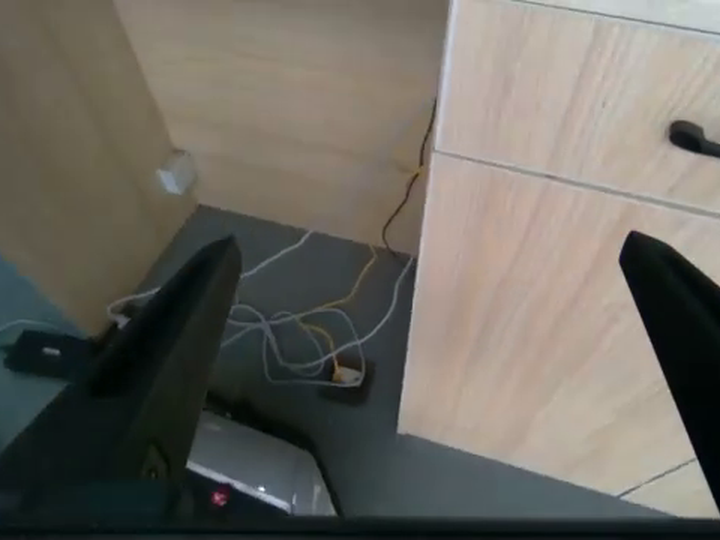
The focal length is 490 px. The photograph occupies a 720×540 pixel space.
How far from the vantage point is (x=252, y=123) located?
1216 millimetres

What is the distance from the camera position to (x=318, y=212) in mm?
1412

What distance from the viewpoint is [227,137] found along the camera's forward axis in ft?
4.220

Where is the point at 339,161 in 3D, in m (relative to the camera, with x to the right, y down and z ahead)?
(-0.047, -0.264, 1.221)

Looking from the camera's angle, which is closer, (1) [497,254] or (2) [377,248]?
(1) [497,254]

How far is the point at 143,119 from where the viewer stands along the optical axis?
124.1cm

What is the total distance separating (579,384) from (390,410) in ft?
1.985

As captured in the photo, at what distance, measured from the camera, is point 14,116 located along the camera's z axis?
0.948 m

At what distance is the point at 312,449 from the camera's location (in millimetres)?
1162

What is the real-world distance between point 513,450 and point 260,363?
0.649 meters

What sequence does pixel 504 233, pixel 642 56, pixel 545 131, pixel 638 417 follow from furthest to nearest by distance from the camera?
pixel 638 417, pixel 504 233, pixel 545 131, pixel 642 56

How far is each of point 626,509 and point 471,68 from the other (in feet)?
3.502

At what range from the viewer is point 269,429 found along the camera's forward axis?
3.923 ft

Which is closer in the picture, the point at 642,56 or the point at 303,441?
the point at 642,56

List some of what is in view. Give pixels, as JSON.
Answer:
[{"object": "drawer fronts", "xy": [611, 270]}]

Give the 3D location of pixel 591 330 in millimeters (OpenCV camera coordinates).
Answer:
(259, 68, 537)

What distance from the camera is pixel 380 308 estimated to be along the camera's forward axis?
1.333 m

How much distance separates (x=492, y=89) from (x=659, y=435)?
2.107 feet
